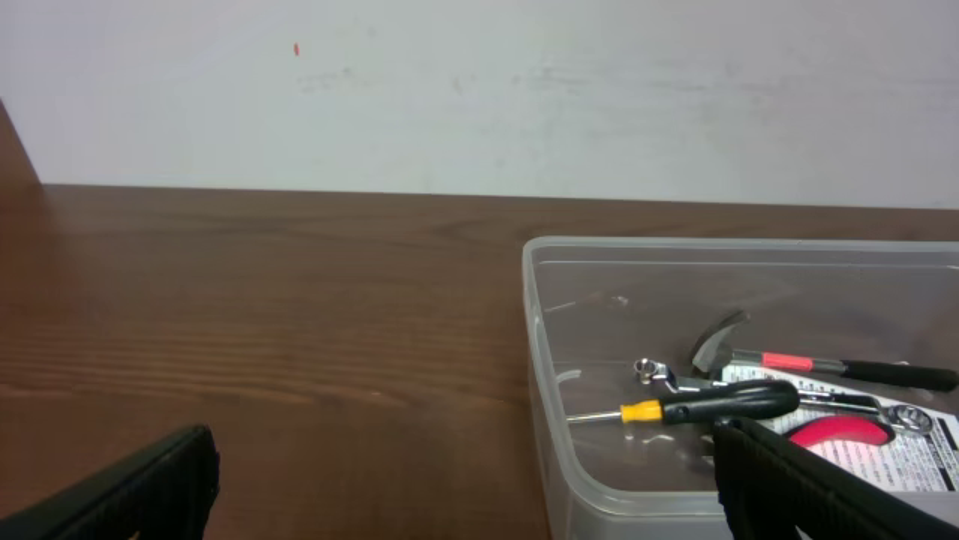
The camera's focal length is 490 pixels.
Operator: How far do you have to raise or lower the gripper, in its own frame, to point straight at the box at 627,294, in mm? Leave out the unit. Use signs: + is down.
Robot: 79
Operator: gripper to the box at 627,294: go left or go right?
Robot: right
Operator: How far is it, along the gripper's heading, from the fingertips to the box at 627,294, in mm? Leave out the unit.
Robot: 204
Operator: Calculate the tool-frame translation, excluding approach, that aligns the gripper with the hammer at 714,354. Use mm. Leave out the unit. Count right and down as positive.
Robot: 151, 116
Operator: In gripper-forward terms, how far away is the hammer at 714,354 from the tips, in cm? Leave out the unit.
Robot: 18.9
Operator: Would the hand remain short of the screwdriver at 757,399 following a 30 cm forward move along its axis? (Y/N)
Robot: N
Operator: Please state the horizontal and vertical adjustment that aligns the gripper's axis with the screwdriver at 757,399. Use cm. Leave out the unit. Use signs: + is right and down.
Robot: 15.6, 11.4
